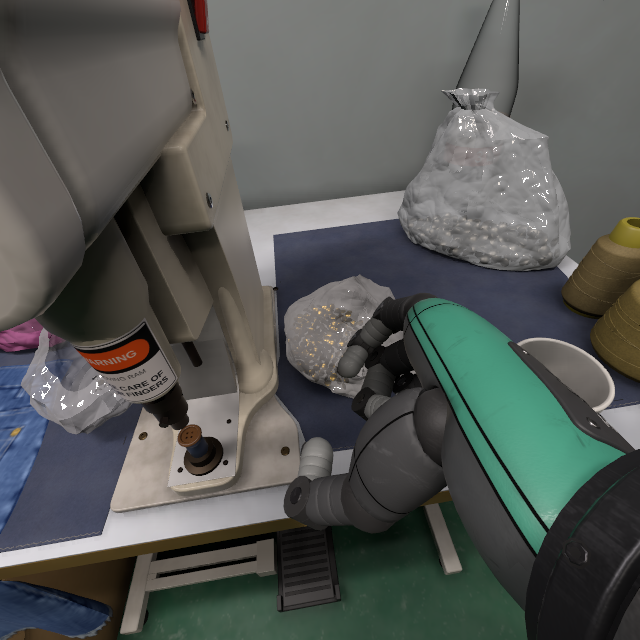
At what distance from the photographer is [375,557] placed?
89.3cm

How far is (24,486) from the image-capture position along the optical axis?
33.8 centimetres

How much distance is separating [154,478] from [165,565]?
2.559ft

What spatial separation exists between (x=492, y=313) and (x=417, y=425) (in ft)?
1.46

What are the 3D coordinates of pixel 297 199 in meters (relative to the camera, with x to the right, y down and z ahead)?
(-0.058, -0.310, 0.835)

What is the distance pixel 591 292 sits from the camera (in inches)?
16.98

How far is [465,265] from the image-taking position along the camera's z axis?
1.867 feet

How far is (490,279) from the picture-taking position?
1.756 feet

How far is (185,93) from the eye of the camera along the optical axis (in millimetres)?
225

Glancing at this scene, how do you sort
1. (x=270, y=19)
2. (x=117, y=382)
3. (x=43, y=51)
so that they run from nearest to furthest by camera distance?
1. (x=43, y=51)
2. (x=117, y=382)
3. (x=270, y=19)

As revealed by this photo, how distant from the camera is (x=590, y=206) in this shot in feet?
3.17

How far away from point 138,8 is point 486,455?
215 millimetres

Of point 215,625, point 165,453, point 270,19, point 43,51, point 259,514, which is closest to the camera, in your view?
point 43,51

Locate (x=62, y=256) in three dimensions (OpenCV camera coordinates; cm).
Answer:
(-6.8, -1.7, 8.6)

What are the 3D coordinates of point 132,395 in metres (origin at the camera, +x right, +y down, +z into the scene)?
(-0.124, 0.050, 0.214)

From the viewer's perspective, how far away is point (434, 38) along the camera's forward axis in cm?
65.4

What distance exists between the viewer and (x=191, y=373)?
0.36 m

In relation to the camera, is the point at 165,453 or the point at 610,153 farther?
the point at 610,153

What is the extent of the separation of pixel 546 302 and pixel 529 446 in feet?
1.68

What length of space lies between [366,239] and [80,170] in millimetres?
599

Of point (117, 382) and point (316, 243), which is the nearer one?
point (117, 382)

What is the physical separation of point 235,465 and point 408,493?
0.854ft

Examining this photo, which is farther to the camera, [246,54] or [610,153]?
[610,153]
